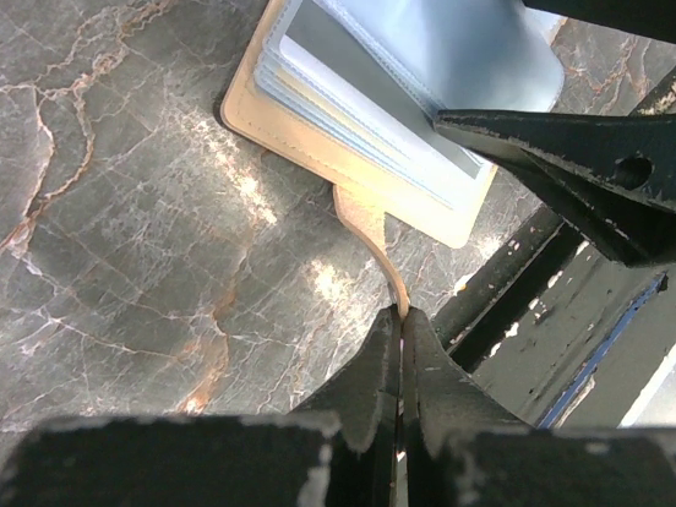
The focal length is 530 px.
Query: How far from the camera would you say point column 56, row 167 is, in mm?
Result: Close to 141mm.
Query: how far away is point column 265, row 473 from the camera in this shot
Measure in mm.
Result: About 32mm from the camera.
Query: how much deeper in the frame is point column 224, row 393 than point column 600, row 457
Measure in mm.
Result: Point column 224, row 393 sits 142mm further back.
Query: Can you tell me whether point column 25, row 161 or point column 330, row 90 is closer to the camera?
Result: Closer: point column 25, row 161
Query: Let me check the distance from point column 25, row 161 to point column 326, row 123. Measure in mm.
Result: They're about 77mm apart.
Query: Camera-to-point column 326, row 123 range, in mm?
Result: Maybe 163mm.
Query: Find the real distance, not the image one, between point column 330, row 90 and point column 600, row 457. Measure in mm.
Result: Close to 145mm.
